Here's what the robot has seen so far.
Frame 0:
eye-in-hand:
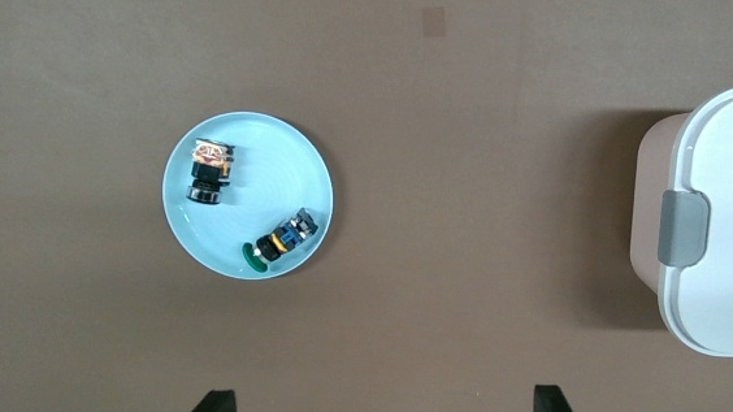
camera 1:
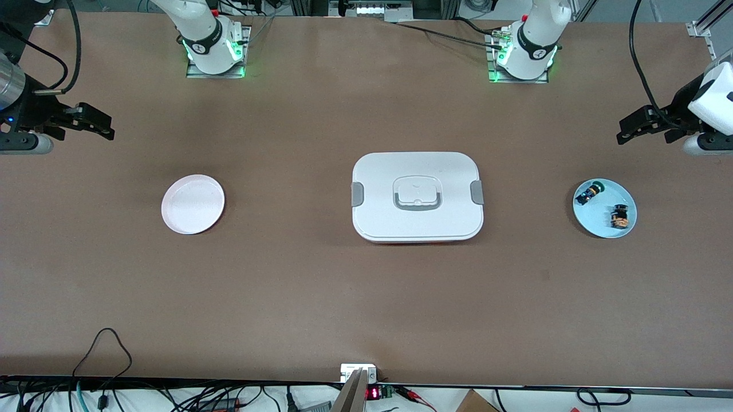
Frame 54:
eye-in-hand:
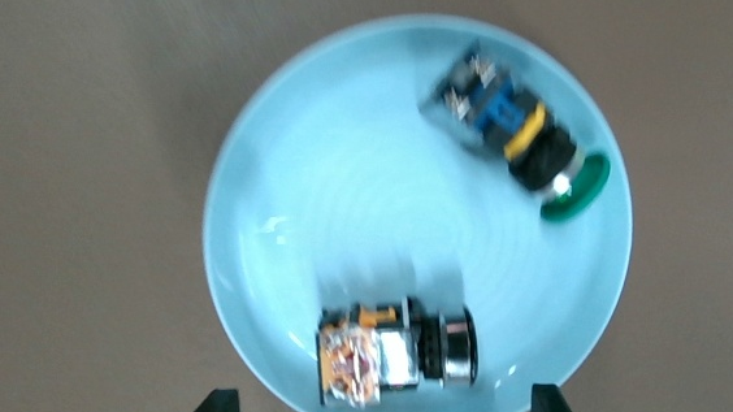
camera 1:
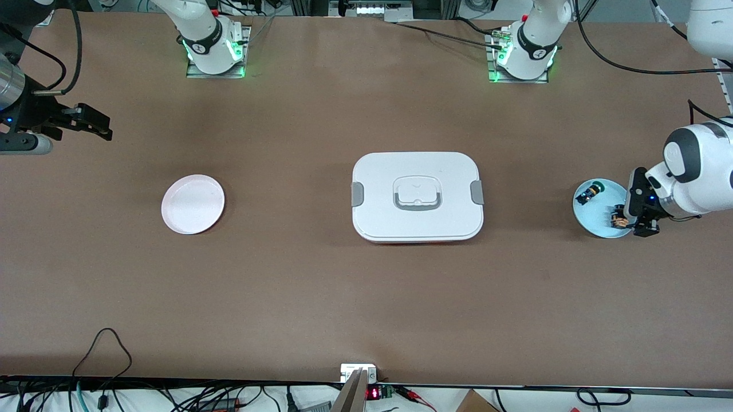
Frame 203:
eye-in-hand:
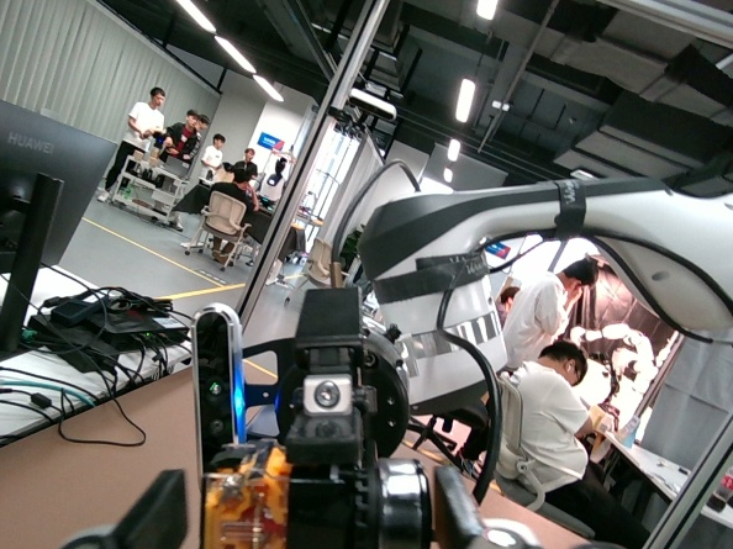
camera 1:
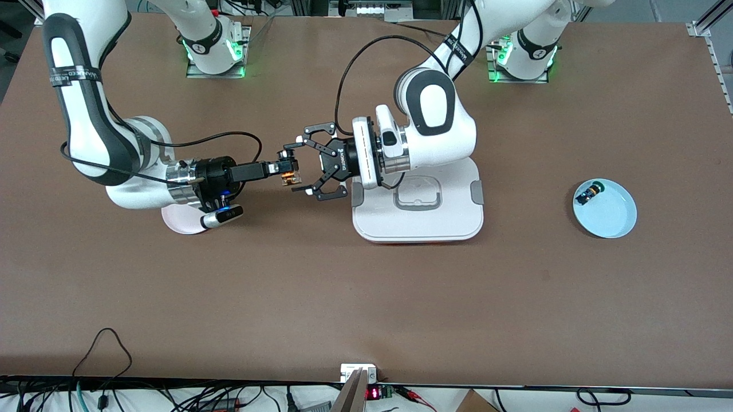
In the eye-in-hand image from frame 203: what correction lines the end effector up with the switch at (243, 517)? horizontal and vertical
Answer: 20 mm left and 3 mm down, then it's aligned.
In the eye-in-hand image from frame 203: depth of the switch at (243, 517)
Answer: About 148 mm from the camera.
